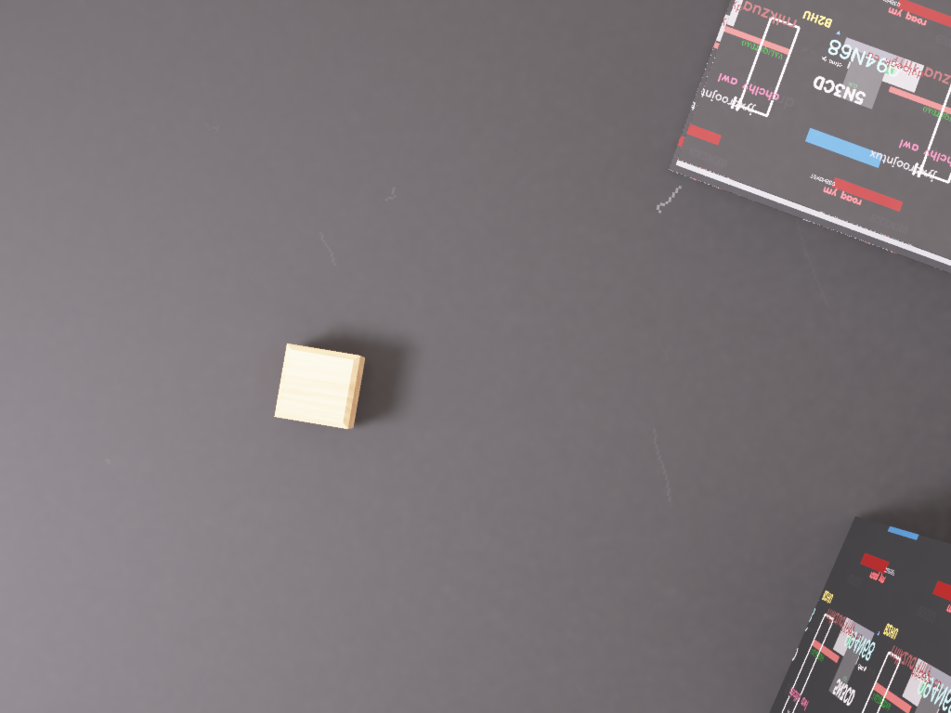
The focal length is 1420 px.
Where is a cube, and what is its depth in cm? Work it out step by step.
Pixel: (319, 386)
Opposite edges: (280, 379), (358, 393)
Apparent size = √((358 - 280)² + (393 - 379)²) = 79 px
Physical size ≈ 2.1 cm
Distance = focal length · physical size / apparent size = 1420 · 2.1 / 79 = 37.7 cm
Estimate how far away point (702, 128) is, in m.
0.39
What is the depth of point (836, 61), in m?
0.39
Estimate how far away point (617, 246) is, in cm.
40.5
